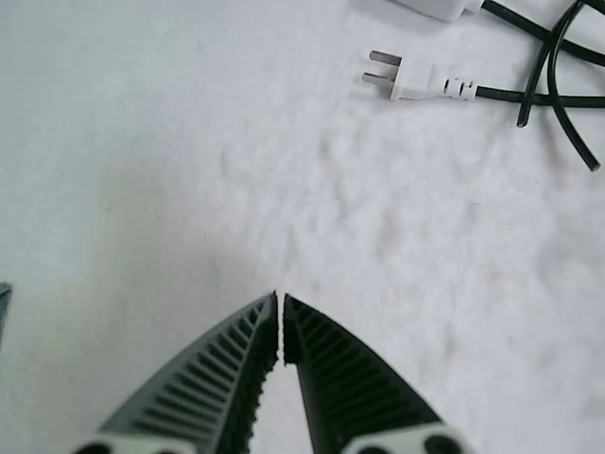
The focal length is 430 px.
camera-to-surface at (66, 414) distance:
7 inches
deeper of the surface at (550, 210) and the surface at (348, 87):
the surface at (348, 87)
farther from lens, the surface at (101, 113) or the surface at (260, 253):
the surface at (101, 113)
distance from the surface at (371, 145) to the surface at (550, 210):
3 inches
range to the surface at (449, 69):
8 inches
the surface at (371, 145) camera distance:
8 inches
